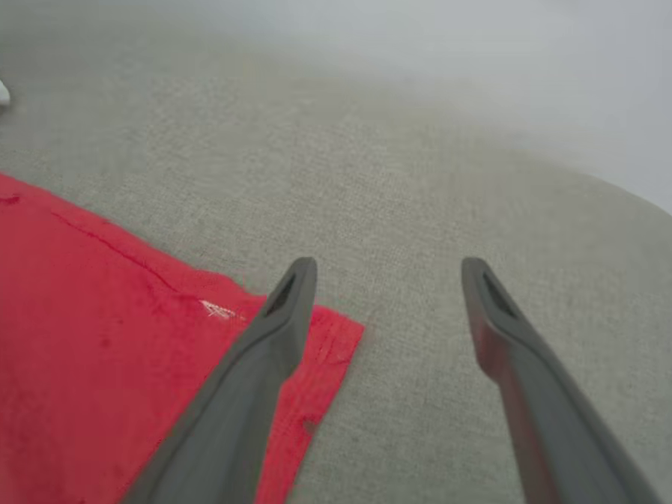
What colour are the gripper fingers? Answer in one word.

Grey

the spot at pixel [58, 272] or the spot at pixel [615, 80] nearer to camera

the spot at pixel [58, 272]

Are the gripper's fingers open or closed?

The fingers are open, with a gap between them.

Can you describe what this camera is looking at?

A piece of cloth lies on a plain surface that looks like fabric, with its corner between the two gripper fingers. The cloth is red and the surface is a dull greyish green. A pale, smooth area fills the top right, and a small white object is just visible at the left edge.

depth of the point at [327, 356]

~0.202 meters

